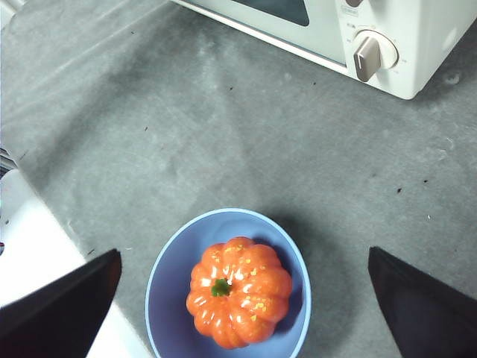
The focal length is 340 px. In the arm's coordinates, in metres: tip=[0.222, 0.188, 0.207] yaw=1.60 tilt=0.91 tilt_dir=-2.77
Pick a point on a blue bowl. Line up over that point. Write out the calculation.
Blue bowl: pixel (174, 337)
Spot straight below the gripper: (333, 309)
Gap right in the image ≈ -0.122 m
Gap up in the image ≈ -0.020 m
Image right, in the arm's axes = (cos(yaw), sin(yaw)) = (cos(1.60), sin(1.60)) = (-0.029, 1.000)
Image up, in the arm's axes = (-sin(yaw), cos(yaw)) = (-1.000, -0.029)
Move = gap right × image right + gap up × image up = -0.122 × (-0.029, 1.000) + (-0.020) × (-1.000, -0.029) = (0.024, -0.121) m
New position = tip + move = (0.222, 0.188) + (0.024, -0.121) = (0.246, 0.067) m
Length of the move = √(0.024² + (-0.121)²) = 0.123 m
Lined up already (within 0.02 m)? 0.123 ≥ 0.02, so no
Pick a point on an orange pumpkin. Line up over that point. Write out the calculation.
Orange pumpkin: pixel (241, 283)
Spot straight below the gripper: (333, 309)
Gap right in the image ≈ -0.054 m
Gap up in the image ≈ 0.014 m
Image right, in the arm's axes = (cos(yaw), sin(yaw)) = (cos(1.60), sin(1.60)) = (-0.029, 1.000)
Image up, in the arm's axes = (-sin(yaw), cos(yaw)) = (-1.000, -0.029)
Move = gap right × image right + gap up × image up = -0.054 × (-0.029, 1.000) + 0.014 × (-1.000, -0.029) = (-0.012, -0.054) m
New position = tip + move = (0.222, 0.188) + (-0.012, -0.054) = (0.210, 0.134) m
Length of the move = √((-0.012)² + (-0.054)²) = 0.055 m
Lined up already (within 0.02 m)? 0.055 ≥ 0.02, so no
